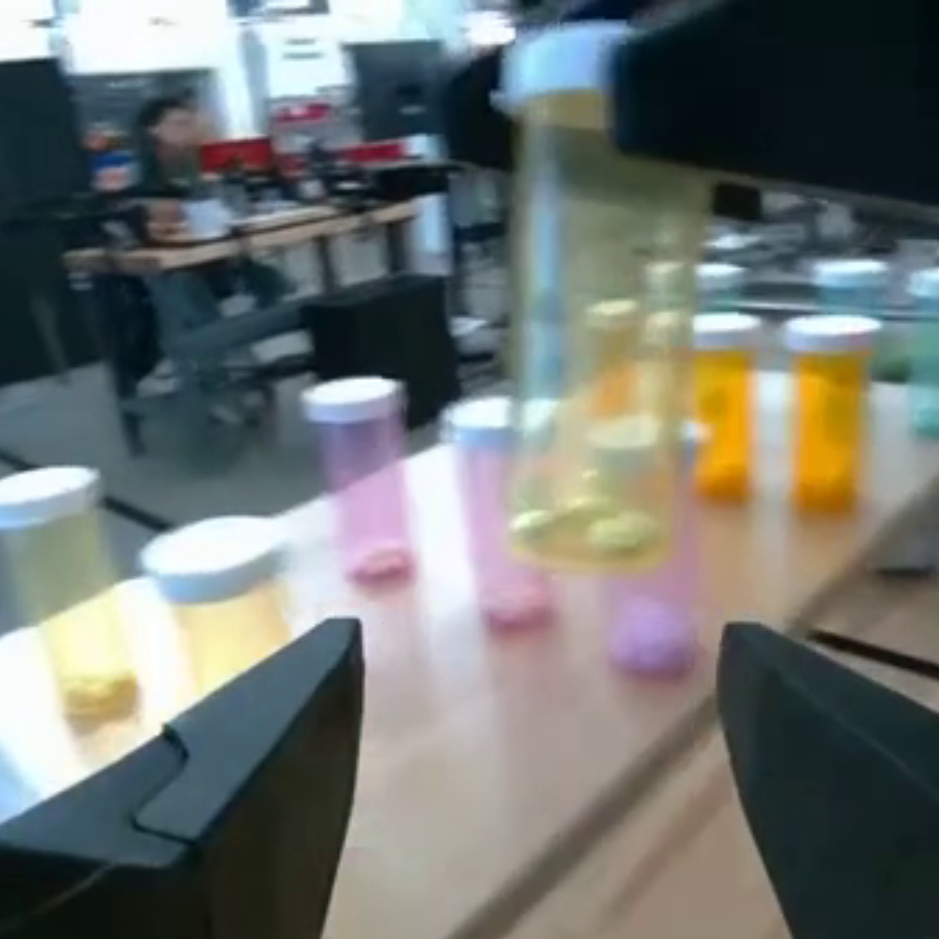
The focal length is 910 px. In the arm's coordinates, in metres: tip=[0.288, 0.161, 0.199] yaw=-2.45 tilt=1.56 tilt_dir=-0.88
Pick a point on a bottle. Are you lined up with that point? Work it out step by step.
Bottle: pixel (611, 210)
Where the gripper would land if lowered straight down: (560, 666)
Error right in the picture: about 0.010 m
Error up in the picture: about 0.009 m
Picture right, in the arm's axes = (cos(yaw), sin(yaw)) = (cos(-2.45), sin(-2.45)) = (-0.770, -0.638)
Picture up, in the arm's axes = (-sin(yaw), cos(yaw)) = (0.638, -0.770)
Move = error right * picture right + error up * picture up = 0.010 * (-0.770, -0.638) + 0.009 * (0.638, -0.770) = (-0.002, -0.013) m
New position = tip + move = (0.288, 0.161) + (-0.002, -0.013) = (0.286, 0.148) m
Distance to move = sqrt((-0.002)^2 + (-0.013)^2) = 0.013 m
Lined up (within 0.02 m)? 0.013 < 0.02, so yes
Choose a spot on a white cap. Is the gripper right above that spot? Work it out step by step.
White cap: pixel (213, 558)
Where the gripper would land if lowered straight down: (560, 666)
Error right in the picture: about -0.062 m
Error up in the picture: about 0.063 m
Picture right, in the arm's axes = (cos(yaw), sin(yaw)) = (cos(-2.45), sin(-2.45)) = (-0.770, -0.638)
Picture up, in the arm's axes = (-sin(yaw), cos(yaw)) = (0.638, -0.770)
Move = error right * picture right + error up * picture up = -0.062 * (-0.770, -0.638) + 0.063 * (0.638, -0.770) = (0.088, -0.009) m
New position = tip + move = (0.288, 0.161) + (0.088, -0.009) = (0.376, 0.152) m
Distance to move = sqrt(0.088^2 + (-0.009)^2) = 0.088 m
Lined up (within 0.02 m)? 0.088 >= 0.02, so no
